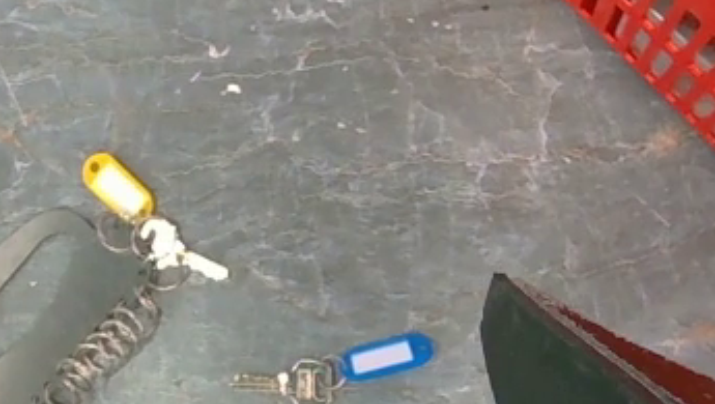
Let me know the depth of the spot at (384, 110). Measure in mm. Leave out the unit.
494

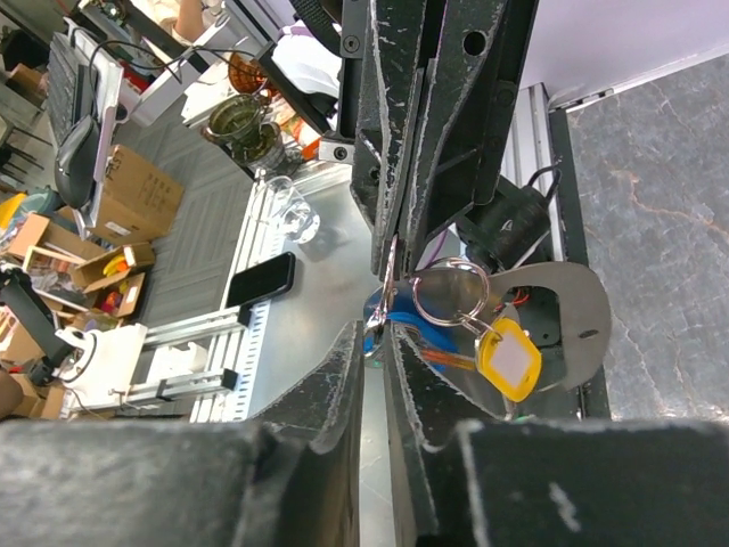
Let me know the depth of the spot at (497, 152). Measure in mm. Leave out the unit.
192

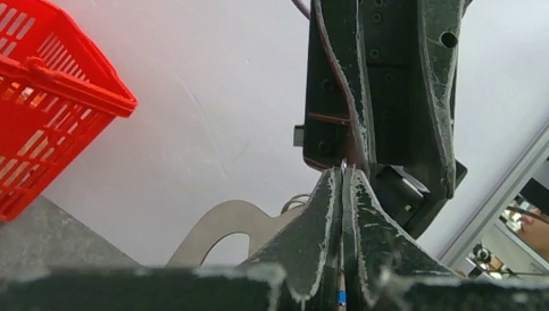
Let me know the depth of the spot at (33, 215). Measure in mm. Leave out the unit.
788

